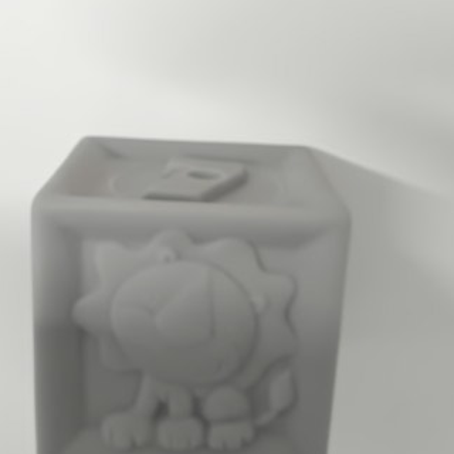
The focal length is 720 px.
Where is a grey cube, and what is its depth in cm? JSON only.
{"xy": [190, 258], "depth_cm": 12.4}
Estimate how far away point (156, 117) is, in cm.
16.6
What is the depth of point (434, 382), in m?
0.187
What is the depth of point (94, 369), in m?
0.129
